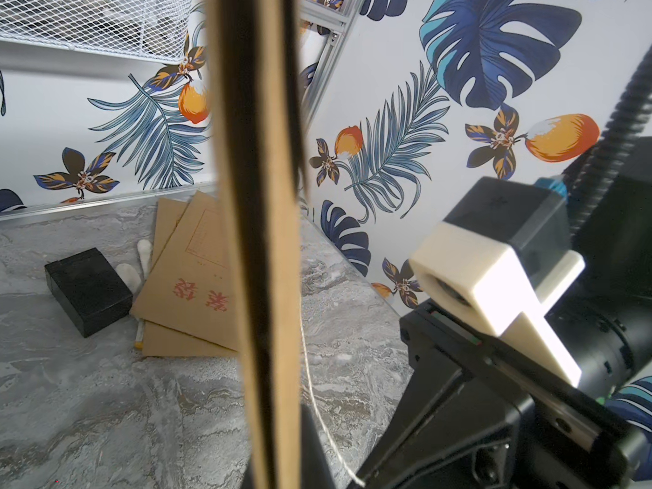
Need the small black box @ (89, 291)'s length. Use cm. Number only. 10.8
